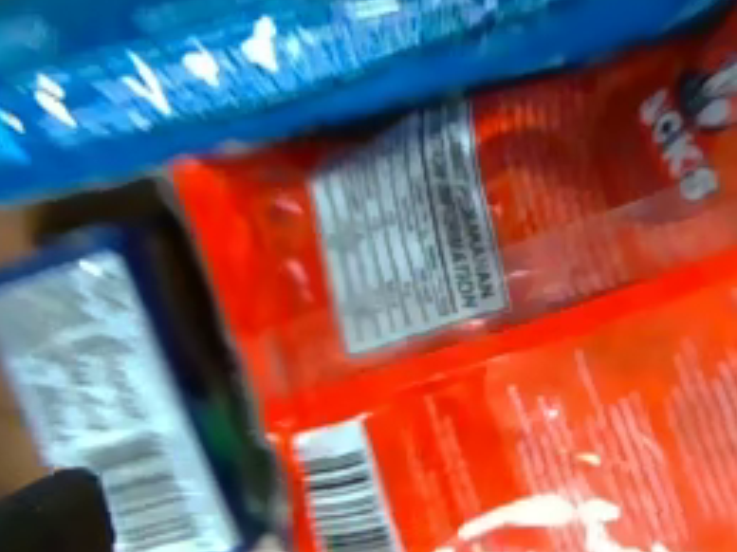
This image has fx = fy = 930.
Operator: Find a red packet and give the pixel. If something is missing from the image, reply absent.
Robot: x=698, y=348
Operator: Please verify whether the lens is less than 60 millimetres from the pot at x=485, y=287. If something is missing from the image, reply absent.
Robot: absent
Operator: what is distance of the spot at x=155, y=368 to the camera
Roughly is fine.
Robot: 200 millimetres
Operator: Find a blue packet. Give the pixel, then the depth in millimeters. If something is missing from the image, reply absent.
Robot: x=328, y=7, 148 millimetres
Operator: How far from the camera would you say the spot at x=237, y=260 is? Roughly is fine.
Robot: 177 millimetres
